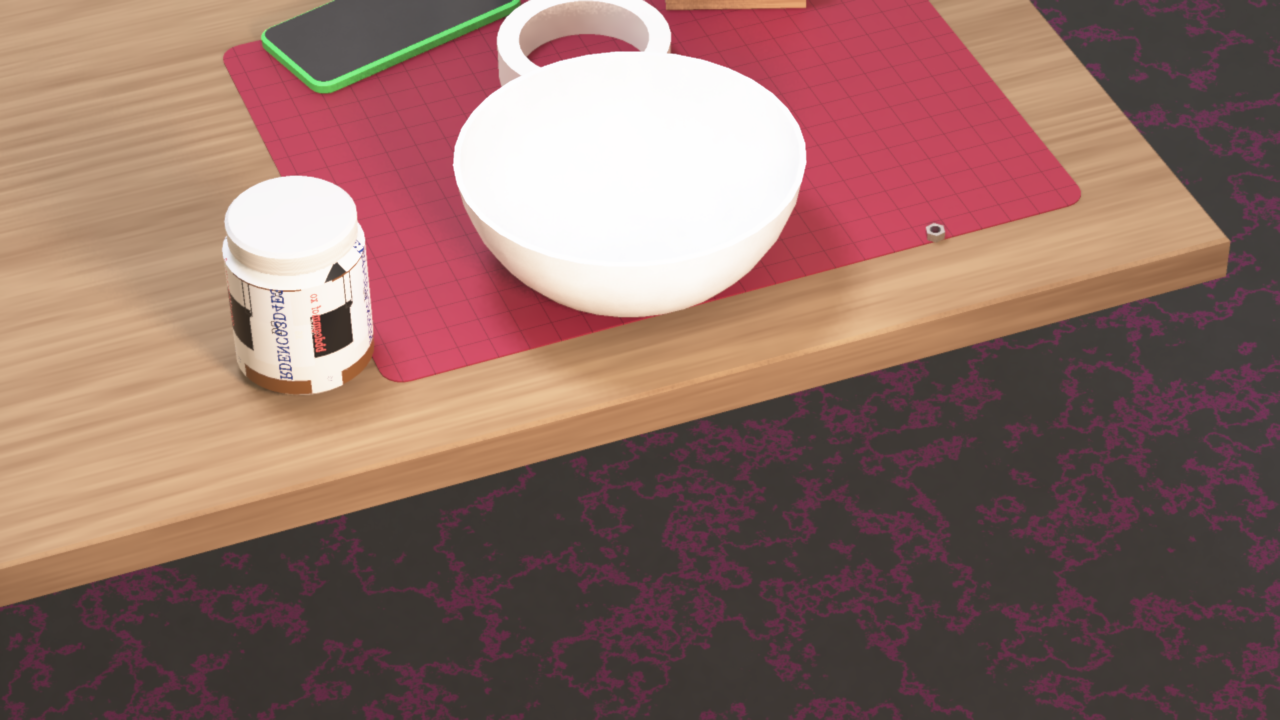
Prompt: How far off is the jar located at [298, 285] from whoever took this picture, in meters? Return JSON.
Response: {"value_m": 1.63}

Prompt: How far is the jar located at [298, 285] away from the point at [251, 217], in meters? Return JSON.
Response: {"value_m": 0.04}

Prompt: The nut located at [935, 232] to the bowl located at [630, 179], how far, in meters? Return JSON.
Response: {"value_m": 0.17}

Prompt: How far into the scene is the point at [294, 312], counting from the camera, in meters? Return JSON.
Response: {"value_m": 1.64}

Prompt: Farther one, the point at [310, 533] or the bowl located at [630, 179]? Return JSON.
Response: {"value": "point at [310, 533]"}

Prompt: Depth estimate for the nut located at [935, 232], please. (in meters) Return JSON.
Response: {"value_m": 1.77}

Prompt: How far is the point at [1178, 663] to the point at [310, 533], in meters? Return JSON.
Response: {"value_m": 0.73}

